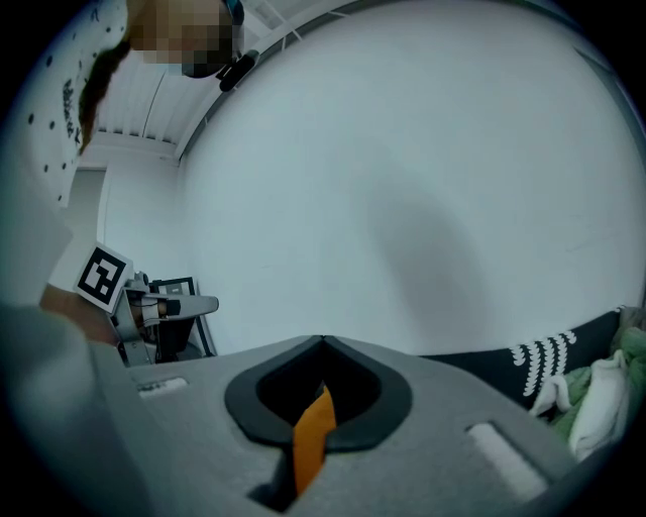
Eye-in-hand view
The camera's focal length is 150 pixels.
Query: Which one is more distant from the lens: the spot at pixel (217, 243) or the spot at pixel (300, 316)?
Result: spot at pixel (217, 243)
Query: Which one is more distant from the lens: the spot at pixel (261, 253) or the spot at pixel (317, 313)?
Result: spot at pixel (261, 253)
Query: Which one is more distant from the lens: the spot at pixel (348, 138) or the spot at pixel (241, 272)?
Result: spot at pixel (241, 272)
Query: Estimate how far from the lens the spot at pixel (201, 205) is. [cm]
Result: 106.7
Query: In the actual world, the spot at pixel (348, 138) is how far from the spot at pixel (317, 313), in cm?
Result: 67.6
